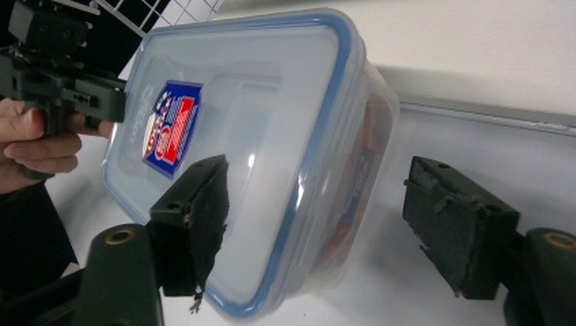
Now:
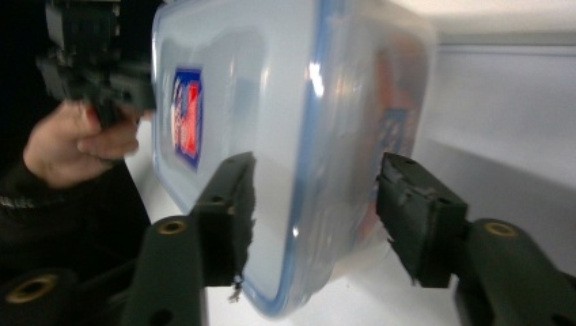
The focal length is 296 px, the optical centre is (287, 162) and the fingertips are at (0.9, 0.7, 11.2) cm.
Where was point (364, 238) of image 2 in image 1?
[327, 259]
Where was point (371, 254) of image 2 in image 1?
[328, 278]
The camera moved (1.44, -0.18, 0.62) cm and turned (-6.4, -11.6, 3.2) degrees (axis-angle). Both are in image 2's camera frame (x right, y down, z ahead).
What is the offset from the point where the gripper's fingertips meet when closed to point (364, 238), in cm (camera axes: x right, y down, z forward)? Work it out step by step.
In image 1: (327, 259)
Lens distortion: small
Corrected for the turn = (327, 259) rotated by (6.4, 11.6, -3.2) degrees = (393, 223)
Shift in x = 393 − 364 = 29 px
Pixels from centre = 393 − 287 = 106 px
Depth = (focal length × move right − pixels from centre × move ahead) / shift = (296 × 1.44 − 106 × 0.62) / 29 = (426.24 − 65.72) / 29 = 360.52 / 29 = 12.4 cm
Right of the camera = (x − centre x) × depth / focal length = (364 − 287) × 12.4 / 296 = 3.2 cm
Down from the camera = (y − centre y) × depth / focal length = (238 − 162) × 12.4 / 296 = 3.2 cm
Offset = (right, down, depth) − fingertips = (3.2, 3.2, 12.4) − (0.9, 0.7, 11.2) = (2.3, 2.5, 1.2) cm
Between the fingers? no
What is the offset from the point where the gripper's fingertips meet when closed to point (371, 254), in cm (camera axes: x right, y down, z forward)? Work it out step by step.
In image 1: (328, 278)
Lens distortion: small
Corrected for the turn = (328, 278) rotated by (6.4, 11.6, -3.2) degrees = (395, 242)
Shift in x = 395 − 371 = 24 px
Pixels from centre = 395 − 287 = 108 px
Depth = (focal length × move right − pixels from centre × move ahead) / shift = (296 × 1.44 − 108 × 0.62) / 24 = (426.24 − 66.96) / 24 = 359.28 / 24 = 15.0 cm
Right of the camera = (x − centre x) × depth / focal length = (371 − 287) × 15.0 / 296 = 4.3 cm
Down from the camera = (y − centre y) × depth / focal length = (254 − 162) × 15.0 / 296 = 4.7 cm
Offset = (right, down, depth) − fingertips = (4.3, 4.7, 15.0) − (0.9, 0.7, 11.2) = (3.4, 4.0, 3.8) cm
Between the fingers? no
